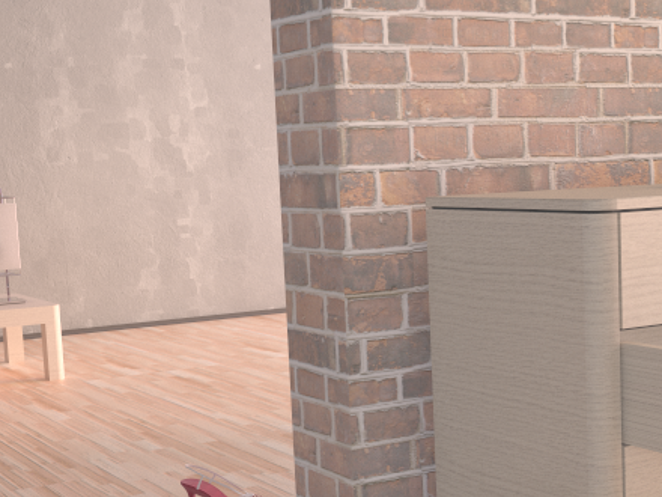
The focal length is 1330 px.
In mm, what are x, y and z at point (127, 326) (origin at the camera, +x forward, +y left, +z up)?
(5628, 839, -325)

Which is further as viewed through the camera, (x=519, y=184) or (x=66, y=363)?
(x=66, y=363)

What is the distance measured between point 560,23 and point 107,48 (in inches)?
146

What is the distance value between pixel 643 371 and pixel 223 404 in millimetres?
2301

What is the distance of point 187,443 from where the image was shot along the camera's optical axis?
325 cm

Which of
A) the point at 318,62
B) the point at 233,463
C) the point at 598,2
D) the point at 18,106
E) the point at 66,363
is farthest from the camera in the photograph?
the point at 18,106

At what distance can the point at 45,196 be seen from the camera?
17.9 ft

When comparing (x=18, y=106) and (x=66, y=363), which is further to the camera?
(x=18, y=106)

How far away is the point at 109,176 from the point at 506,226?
399 cm

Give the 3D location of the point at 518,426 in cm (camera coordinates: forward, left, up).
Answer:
(176, -25, -24)

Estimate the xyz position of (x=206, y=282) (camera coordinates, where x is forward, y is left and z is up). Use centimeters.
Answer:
(579, 53, -15)

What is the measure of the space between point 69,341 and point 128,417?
1749mm

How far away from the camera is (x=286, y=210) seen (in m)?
2.09

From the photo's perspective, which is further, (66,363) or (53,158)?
(53,158)

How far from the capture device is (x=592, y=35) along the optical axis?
2.13 m

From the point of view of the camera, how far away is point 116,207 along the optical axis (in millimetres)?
5594

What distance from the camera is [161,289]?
5692 mm

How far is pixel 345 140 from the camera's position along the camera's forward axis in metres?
1.94

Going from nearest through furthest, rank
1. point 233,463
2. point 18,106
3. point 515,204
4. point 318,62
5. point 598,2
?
point 515,204 → point 318,62 → point 598,2 → point 233,463 → point 18,106

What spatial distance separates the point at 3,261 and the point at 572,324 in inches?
122

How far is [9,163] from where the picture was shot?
5.39 meters

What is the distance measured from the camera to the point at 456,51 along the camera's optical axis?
79.4 inches

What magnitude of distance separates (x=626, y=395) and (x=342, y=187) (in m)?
0.55
